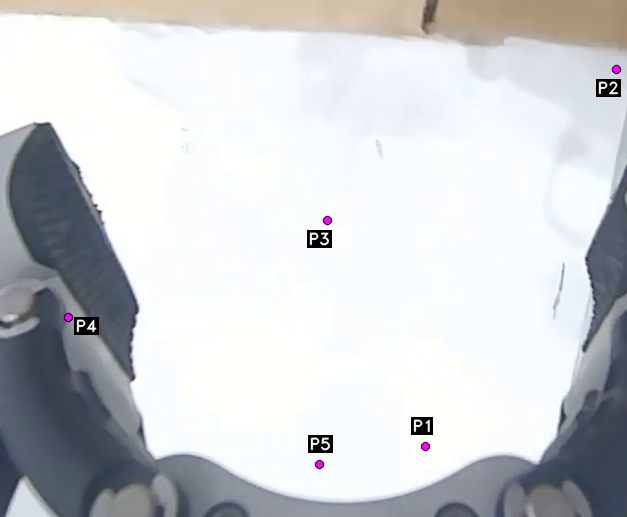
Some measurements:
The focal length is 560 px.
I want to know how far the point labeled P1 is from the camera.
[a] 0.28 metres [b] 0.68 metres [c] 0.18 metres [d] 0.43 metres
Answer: d
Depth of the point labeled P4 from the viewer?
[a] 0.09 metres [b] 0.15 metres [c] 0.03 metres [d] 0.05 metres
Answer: a
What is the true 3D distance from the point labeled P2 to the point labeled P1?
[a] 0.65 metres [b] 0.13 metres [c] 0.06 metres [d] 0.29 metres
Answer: d
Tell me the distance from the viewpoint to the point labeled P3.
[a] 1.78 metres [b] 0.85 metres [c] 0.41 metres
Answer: c
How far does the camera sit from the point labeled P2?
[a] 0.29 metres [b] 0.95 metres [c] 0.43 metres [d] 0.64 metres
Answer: a
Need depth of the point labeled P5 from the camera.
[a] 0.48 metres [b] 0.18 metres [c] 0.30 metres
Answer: a
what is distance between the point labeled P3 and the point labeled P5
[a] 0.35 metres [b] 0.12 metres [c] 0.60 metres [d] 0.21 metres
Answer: d
